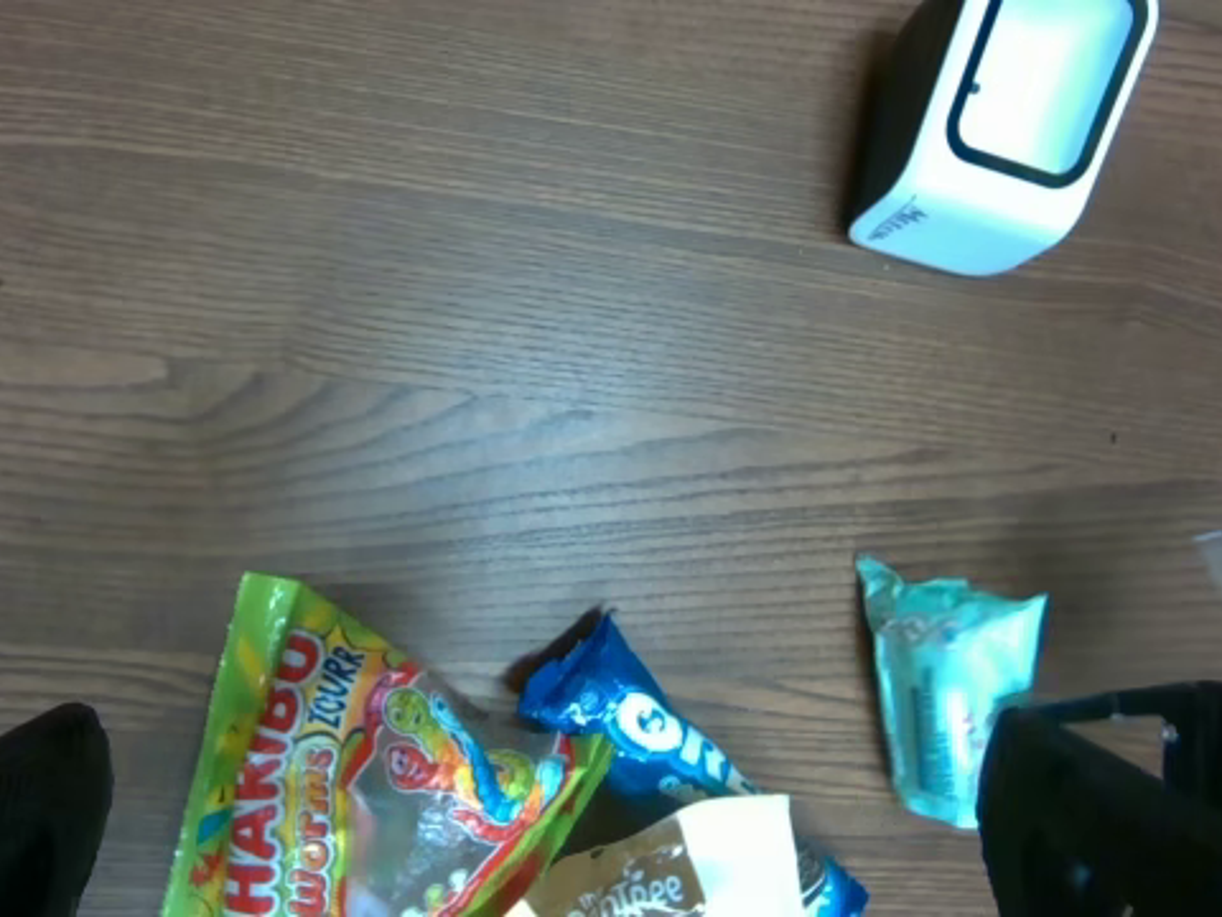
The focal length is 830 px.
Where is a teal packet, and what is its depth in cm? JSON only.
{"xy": [955, 635], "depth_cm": 37.1}
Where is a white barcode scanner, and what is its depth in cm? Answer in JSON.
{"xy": [1006, 80], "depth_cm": 34.9}
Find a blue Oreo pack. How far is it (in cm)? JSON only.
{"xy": [594, 691], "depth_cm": 34.9}
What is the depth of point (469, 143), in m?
0.382
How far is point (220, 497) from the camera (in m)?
0.355
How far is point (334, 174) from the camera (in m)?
0.370
